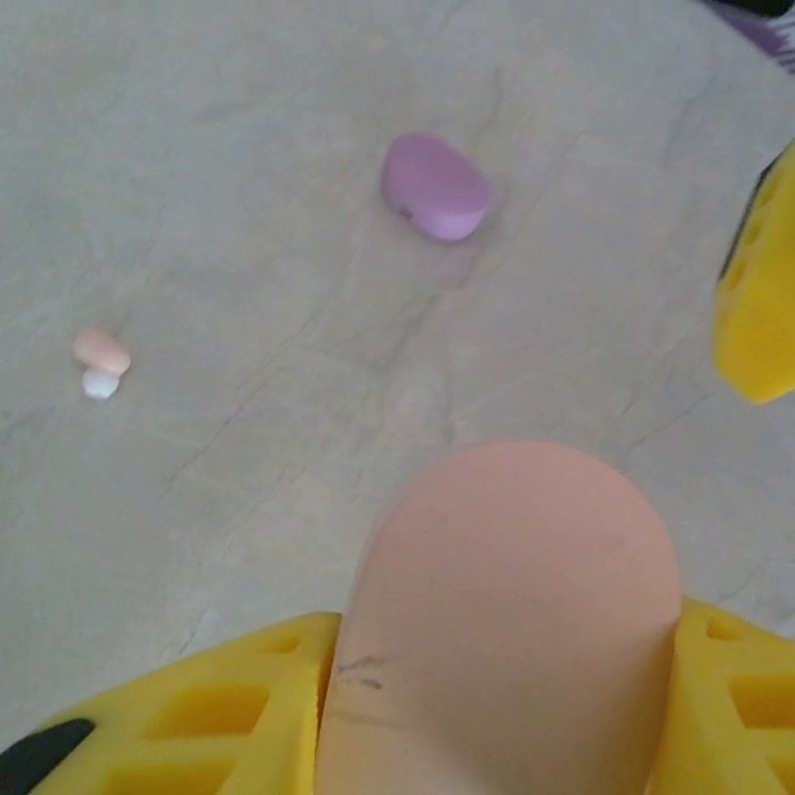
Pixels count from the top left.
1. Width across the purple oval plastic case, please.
5.8cm
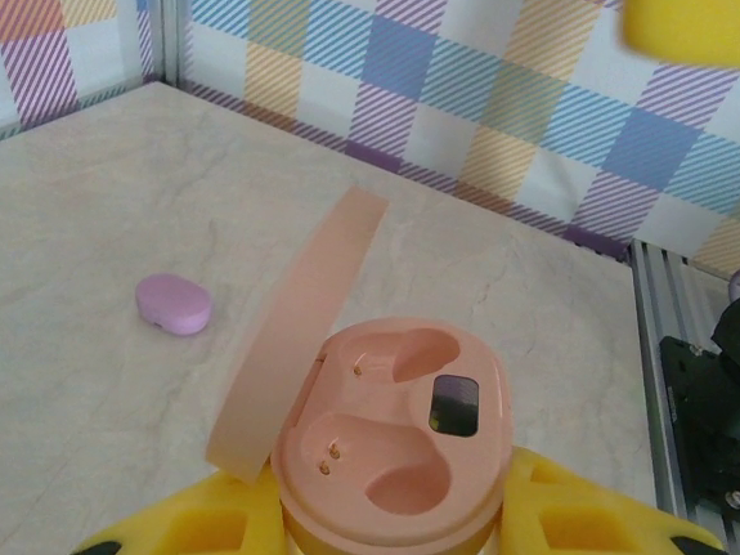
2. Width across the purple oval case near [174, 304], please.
5.9cm
